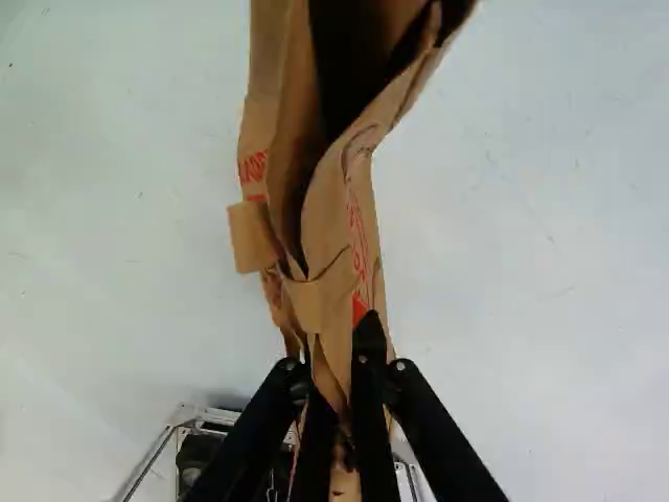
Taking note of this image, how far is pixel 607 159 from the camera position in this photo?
1.565 ft

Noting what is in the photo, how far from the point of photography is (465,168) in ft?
1.580

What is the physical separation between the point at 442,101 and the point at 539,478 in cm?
105.4

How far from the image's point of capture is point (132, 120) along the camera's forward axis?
450mm

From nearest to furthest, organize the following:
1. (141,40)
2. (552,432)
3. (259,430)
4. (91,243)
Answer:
(259,430) < (141,40) < (91,243) < (552,432)

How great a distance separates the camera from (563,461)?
0.697m

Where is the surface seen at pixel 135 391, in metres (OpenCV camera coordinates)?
(-0.518, 0.326, 0.609)

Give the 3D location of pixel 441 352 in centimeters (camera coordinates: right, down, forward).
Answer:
(23.4, 22.1, 59.5)

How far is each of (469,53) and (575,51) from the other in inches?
7.70

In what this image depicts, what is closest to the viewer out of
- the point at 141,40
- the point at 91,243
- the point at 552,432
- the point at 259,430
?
the point at 259,430

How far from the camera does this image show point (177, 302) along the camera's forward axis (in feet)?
1.799

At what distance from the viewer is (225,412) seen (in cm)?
58.2

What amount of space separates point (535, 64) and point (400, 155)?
28.1cm

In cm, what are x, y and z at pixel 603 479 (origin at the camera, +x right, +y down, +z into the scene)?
(80.6, 67.9, 72.0)

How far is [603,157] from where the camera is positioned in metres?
0.476

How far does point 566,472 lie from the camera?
2.327 feet

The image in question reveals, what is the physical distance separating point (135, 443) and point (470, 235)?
1000 millimetres

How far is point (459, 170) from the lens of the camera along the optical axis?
48.3cm

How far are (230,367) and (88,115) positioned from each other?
1.906 ft

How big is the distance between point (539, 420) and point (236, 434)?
2.878ft

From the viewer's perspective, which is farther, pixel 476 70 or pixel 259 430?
pixel 476 70

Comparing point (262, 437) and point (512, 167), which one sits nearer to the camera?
point (262, 437)

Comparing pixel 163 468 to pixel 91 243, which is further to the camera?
pixel 163 468
